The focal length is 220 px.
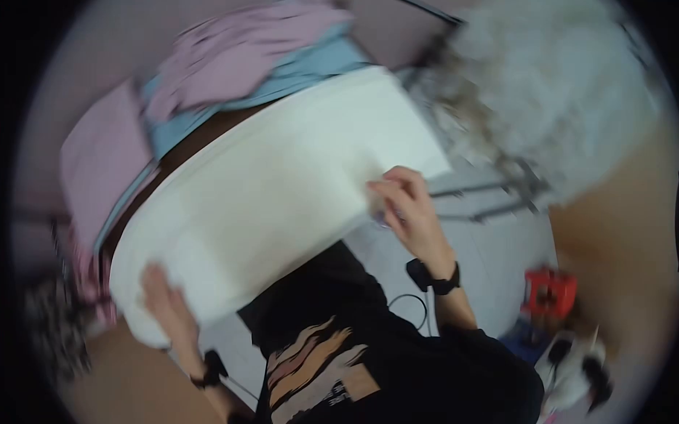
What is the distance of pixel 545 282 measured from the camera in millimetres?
1332

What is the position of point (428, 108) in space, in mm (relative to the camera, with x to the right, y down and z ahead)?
(520, -628, 1163)

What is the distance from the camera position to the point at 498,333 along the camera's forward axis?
4.465ft

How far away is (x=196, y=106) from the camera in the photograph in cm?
31.4

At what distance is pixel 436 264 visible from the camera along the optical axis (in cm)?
30.6

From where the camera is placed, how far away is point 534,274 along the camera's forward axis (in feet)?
4.374

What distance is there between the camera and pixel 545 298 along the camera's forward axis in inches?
52.20

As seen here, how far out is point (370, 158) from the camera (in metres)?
0.387

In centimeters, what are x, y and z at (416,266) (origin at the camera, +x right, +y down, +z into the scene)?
(13.3, 9.5, 36.6)

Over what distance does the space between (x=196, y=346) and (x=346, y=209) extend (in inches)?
15.39

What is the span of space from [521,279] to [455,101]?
1.504 metres

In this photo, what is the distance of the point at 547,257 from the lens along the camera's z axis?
1.348 meters

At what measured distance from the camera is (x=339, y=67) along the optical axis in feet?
1.193

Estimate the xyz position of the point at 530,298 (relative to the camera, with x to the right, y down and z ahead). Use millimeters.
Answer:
(1734, 776, 1352)

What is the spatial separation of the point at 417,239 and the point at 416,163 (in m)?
0.176
